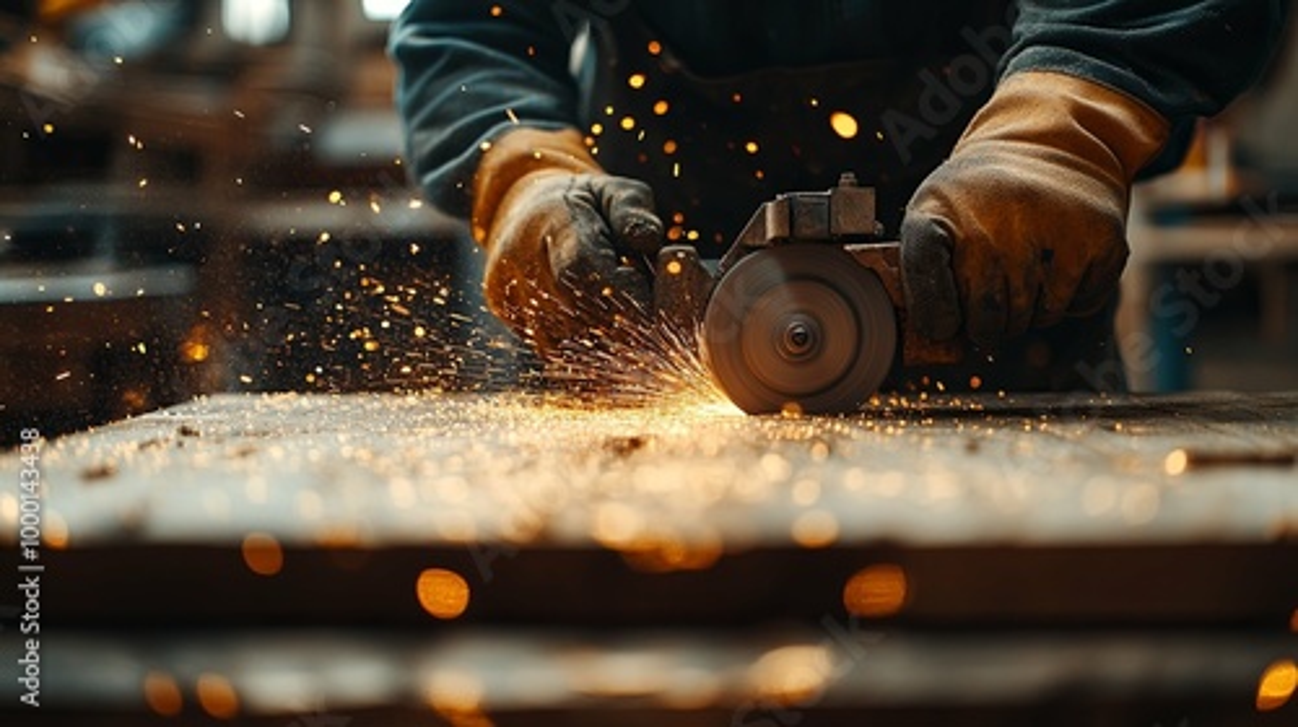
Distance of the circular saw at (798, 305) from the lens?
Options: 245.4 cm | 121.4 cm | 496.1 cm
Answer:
121.4 cm
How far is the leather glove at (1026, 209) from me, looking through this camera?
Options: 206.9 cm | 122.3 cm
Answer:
122.3 cm
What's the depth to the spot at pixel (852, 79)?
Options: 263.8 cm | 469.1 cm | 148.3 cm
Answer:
148.3 cm
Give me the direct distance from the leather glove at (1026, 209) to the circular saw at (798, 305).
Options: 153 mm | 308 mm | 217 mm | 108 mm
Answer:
153 mm
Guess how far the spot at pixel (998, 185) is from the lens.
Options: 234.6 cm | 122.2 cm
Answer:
122.2 cm
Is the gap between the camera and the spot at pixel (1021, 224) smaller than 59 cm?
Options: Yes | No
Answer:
No
